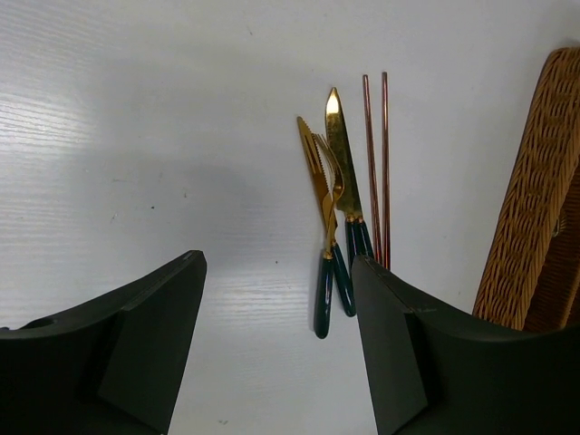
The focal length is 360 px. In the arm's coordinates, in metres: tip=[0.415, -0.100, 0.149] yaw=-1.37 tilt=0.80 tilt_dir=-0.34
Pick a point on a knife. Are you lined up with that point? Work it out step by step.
Knife: pixel (349, 203)
Going straight down, the gripper lands at: (199, 208)
Offset right in the image ≈ 0.135 m
Offset up in the image ≈ -0.006 m
Image right, in the arm's axes = (cos(yaw), sin(yaw)) = (cos(-1.37), sin(-1.37)) = (0.199, -0.980)
Image up, in the arm's axes = (-sin(yaw), cos(yaw)) = (0.980, 0.199)
Move = offset right × image right + offset up × image up = 0.135 × (0.199, -0.980) + (-0.006) × (0.980, 0.199) = (0.021, -0.133) m
Goal = tip + move = (0.415, -0.100) + (0.021, -0.133) = (0.436, -0.233) m
Length of the move = √(0.021² + (-0.133)²) = 0.135 m
Lined up (within 0.02 m)? 0.135 ≥ 0.02, so no
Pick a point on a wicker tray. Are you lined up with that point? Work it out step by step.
Wicker tray: pixel (528, 287)
Going straight down, the gripper lands at: (199, 208)
Offset right in the image ≈ 0.341 m
Offset up in the image ≈ -0.107 m
Image right, in the arm's axes = (cos(yaw), sin(yaw)) = (cos(-1.37), sin(-1.37)) = (0.199, -0.980)
Image up, in the arm's axes = (-sin(yaw), cos(yaw)) = (0.980, 0.199)
Move = offset right × image right + offset up × image up = 0.341 × (0.199, -0.980) + (-0.107) × (0.980, 0.199) = (-0.037, -0.355) m
Goal = tip + move = (0.415, -0.100) + (-0.037, -0.355) = (0.378, -0.455) m
Length of the move = √((-0.037)² + (-0.355)²) = 0.357 m
Lined up (within 0.02 m)? 0.357 ≥ 0.02, so no
